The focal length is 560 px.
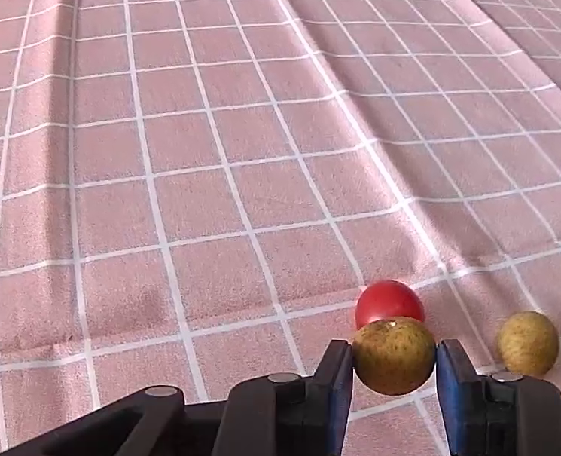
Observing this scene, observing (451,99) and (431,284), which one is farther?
(451,99)

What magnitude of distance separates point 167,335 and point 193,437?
12.0 centimetres

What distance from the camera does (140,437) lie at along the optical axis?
8.4 cm

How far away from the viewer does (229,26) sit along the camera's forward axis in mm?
374

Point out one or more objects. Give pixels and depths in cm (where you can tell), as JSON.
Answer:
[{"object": "tomato", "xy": [388, 304]}, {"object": "pink checked cloth", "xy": [217, 140], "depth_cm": 29.3}]

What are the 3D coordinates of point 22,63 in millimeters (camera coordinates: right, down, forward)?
(-171, -102, 325)

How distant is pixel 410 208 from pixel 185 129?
125 millimetres

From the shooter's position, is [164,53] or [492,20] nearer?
[164,53]

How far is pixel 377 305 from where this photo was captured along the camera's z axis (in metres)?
0.208

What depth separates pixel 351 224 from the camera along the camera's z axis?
26.1 centimetres

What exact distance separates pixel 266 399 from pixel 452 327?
0.486 ft

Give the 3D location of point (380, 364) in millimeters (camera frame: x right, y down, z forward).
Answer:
(25, 35, 139)

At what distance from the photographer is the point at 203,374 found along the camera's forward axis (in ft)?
0.666

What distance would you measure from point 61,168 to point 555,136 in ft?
0.978

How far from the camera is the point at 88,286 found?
222 mm

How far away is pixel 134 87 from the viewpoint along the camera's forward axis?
31.6 cm

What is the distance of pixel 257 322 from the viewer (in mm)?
221

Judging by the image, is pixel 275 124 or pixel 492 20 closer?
pixel 275 124
